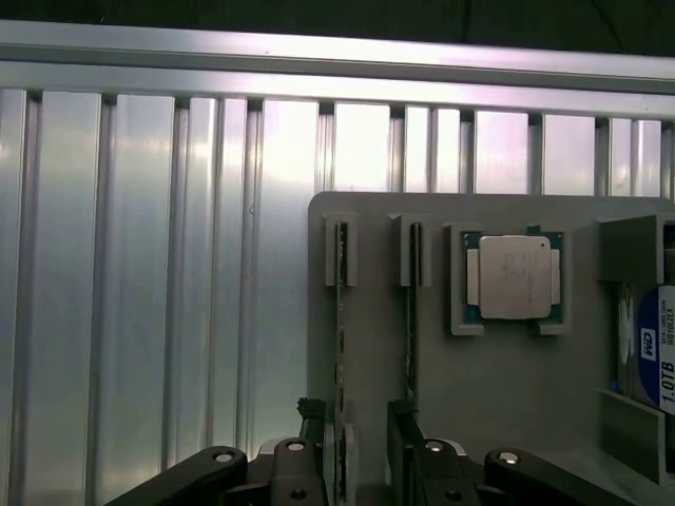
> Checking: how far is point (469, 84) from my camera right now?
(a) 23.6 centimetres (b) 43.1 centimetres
a
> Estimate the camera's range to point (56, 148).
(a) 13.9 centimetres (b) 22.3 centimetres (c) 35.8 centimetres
b
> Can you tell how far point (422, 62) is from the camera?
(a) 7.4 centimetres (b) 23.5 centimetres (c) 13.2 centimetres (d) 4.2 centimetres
b
